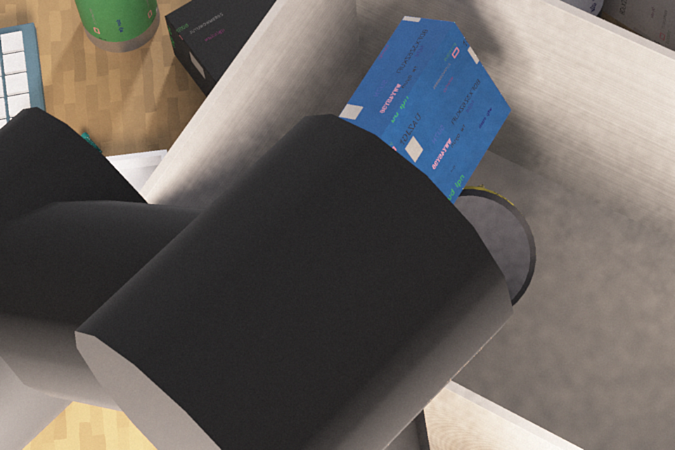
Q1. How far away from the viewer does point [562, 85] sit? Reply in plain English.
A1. Close to 1.16 m.

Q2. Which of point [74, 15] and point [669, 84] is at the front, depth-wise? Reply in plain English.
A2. That's point [669, 84].

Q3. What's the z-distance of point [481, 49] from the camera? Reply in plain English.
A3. Around 1.18 m.

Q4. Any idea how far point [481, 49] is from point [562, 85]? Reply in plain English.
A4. It's about 0.06 m.

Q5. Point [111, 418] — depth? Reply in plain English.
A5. Approximately 1.22 m.

